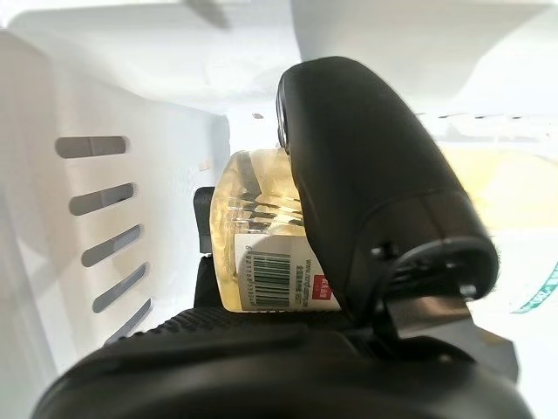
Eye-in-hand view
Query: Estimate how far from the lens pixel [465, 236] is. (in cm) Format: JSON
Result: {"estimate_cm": 4.2}
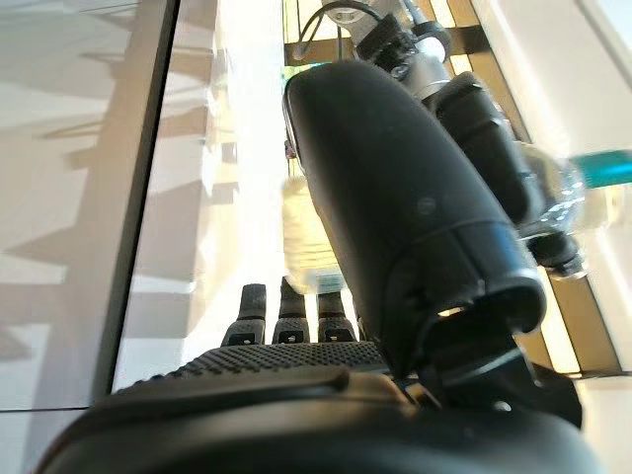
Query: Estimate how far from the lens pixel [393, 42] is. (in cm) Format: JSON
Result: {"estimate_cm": 20.1}
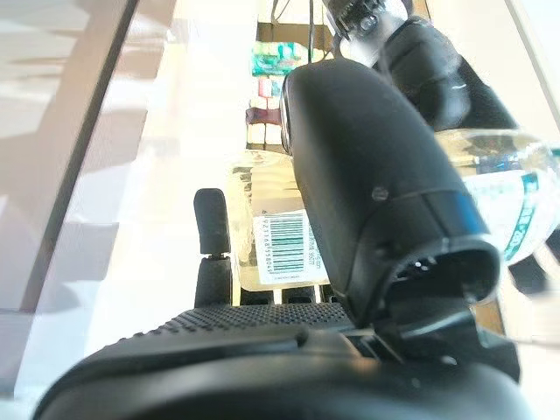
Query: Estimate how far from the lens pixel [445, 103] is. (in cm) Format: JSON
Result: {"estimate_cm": 18.7}
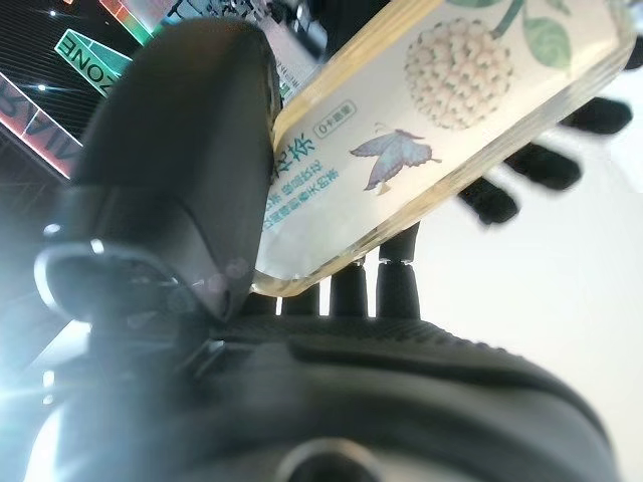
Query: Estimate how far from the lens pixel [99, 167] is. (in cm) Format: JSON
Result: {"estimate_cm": 4.7}
